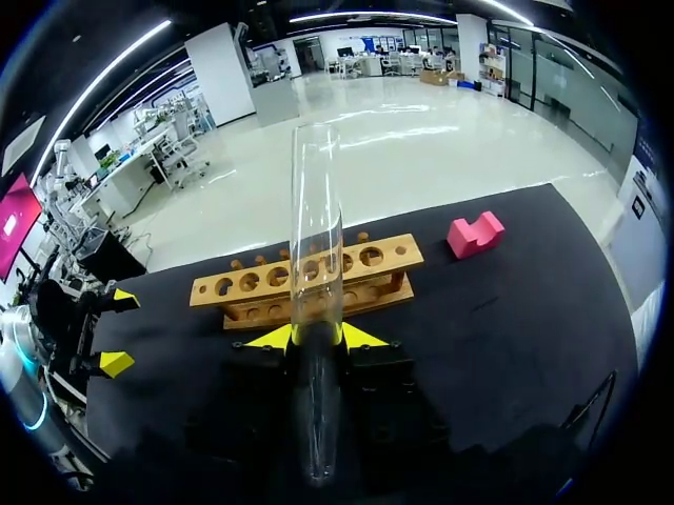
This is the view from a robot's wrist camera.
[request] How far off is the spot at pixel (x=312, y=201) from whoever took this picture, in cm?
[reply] 11.1 centimetres.
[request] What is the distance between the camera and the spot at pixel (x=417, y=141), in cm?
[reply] 215.8 centimetres.
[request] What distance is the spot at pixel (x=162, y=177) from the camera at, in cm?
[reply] 272.9 centimetres.
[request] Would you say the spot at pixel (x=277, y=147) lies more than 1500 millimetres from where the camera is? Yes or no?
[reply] Yes.
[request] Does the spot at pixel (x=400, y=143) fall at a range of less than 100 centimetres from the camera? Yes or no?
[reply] No.
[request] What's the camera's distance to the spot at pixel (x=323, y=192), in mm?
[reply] 112 millimetres.
